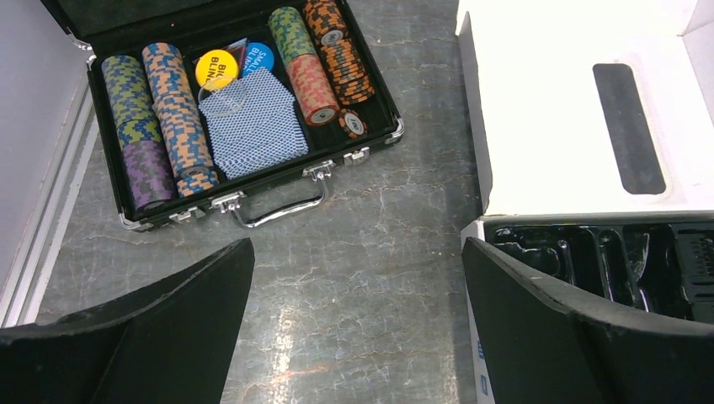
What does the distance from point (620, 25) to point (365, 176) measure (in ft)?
1.081

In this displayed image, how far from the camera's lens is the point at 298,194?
39.8 centimetres

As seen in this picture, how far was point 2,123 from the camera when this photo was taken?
369 millimetres

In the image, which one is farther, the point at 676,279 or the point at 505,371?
the point at 676,279

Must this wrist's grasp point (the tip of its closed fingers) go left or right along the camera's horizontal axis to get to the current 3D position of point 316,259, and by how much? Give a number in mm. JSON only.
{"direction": "left", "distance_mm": 47}

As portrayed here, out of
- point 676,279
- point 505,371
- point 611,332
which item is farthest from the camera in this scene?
point 676,279

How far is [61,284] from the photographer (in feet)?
1.196

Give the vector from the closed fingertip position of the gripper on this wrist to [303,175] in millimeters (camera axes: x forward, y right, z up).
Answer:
(223, -59, 47)

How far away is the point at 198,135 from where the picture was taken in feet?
1.216

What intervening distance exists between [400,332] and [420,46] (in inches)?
13.40

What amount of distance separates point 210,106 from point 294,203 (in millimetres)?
138

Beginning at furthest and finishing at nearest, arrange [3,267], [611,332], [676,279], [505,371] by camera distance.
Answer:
[3,267] > [676,279] > [505,371] > [611,332]

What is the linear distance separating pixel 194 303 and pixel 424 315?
30.8 centimetres

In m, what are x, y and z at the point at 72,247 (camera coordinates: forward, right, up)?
(0.375, -0.301, -0.045)

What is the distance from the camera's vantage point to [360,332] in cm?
36.3

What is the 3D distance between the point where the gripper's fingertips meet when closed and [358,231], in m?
0.242

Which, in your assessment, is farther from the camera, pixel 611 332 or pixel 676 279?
pixel 676 279

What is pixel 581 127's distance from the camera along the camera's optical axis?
366 millimetres

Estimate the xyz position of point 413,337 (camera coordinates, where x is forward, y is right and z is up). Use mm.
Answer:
(364, 51, -134)

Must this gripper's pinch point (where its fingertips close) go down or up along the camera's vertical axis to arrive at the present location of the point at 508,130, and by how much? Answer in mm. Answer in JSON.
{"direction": "up", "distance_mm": 89}

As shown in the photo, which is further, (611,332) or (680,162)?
(680,162)

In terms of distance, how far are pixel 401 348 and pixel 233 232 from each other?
20.9 cm

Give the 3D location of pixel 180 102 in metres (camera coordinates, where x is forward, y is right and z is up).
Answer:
(0.374, -0.188, 0.105)

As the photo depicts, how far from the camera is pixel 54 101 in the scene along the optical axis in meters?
0.420

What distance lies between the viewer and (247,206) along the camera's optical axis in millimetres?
392

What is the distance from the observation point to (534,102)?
36.8cm

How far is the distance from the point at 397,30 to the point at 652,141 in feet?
1.017
